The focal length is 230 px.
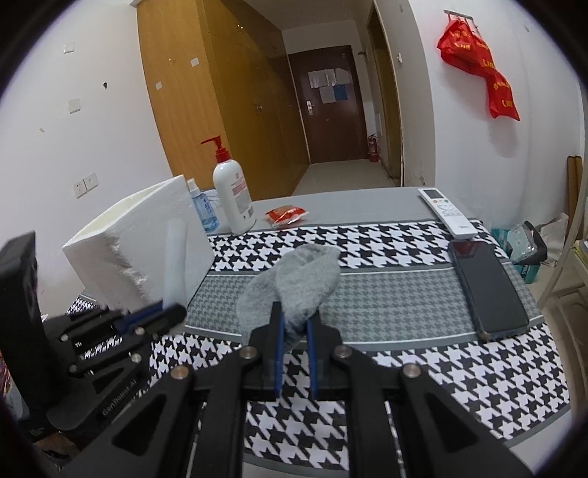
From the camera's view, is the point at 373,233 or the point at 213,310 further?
the point at 373,233

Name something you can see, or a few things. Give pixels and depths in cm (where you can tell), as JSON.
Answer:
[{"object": "foam tube", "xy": [175, 257]}, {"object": "foam block", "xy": [140, 243], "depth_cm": 21.8}, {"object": "remote", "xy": [447, 211], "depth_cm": 32.3}, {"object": "mat", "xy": [386, 305], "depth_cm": 23.2}, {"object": "small blue bottle", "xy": [202, 213]}, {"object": "dark phone", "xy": [487, 291]}]

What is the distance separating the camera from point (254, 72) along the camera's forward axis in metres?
1.630

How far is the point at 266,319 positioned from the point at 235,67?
6.377ft

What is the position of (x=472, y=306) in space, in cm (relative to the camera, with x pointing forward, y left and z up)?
(18.3, -19.3, -6.0)

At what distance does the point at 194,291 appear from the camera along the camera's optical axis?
1.034ft

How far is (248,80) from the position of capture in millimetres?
1531

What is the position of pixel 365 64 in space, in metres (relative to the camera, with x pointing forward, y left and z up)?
(2.424, -1.084, 2.814)

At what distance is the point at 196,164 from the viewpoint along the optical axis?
146.4cm

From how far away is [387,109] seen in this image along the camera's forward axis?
2.035m

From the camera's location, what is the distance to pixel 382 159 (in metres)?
2.990

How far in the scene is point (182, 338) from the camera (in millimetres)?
248

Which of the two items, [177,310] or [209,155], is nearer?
[177,310]

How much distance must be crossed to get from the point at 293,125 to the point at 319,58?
4.417 feet

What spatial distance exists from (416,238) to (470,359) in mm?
210

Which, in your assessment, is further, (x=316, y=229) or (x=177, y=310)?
(x=316, y=229)

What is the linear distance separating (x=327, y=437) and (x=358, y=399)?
131 millimetres

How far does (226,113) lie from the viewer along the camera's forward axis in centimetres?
126.7
